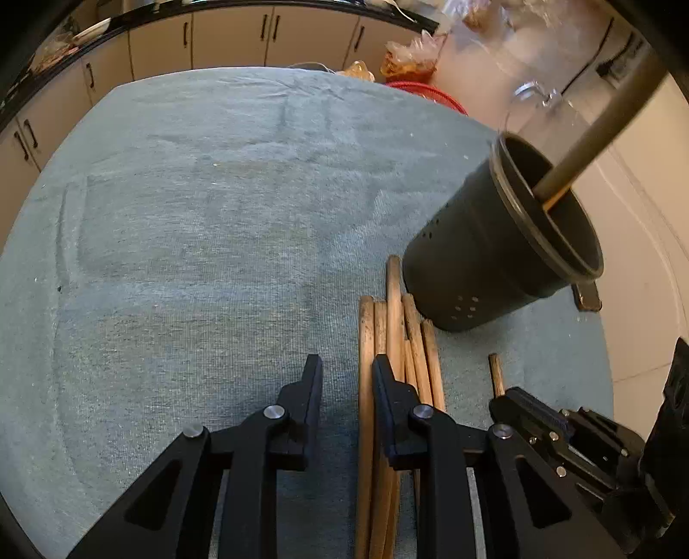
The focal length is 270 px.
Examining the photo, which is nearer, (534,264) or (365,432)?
(534,264)

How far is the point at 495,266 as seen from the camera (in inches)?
3.88

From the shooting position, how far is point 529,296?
0.101 metres

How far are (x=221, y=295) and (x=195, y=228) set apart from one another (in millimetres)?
48

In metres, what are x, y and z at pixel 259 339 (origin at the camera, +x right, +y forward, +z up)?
(-0.042, 0.125, -0.021)

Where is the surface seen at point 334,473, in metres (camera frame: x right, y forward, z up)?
(-0.005, 0.109, -0.087)

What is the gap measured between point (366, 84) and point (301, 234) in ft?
0.916

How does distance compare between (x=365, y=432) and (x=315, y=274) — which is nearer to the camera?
(x=365, y=432)

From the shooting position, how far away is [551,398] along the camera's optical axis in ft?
0.536

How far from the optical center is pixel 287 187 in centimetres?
16.5

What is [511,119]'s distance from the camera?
46.8cm

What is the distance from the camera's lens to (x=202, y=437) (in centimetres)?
6.1

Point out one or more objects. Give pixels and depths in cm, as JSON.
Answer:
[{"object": "holder", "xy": [495, 240], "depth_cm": 9.2}]

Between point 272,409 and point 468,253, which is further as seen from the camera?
point 468,253

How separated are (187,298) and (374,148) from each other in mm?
193

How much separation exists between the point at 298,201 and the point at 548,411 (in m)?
0.210

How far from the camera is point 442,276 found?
129 millimetres

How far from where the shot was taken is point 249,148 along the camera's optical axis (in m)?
0.171
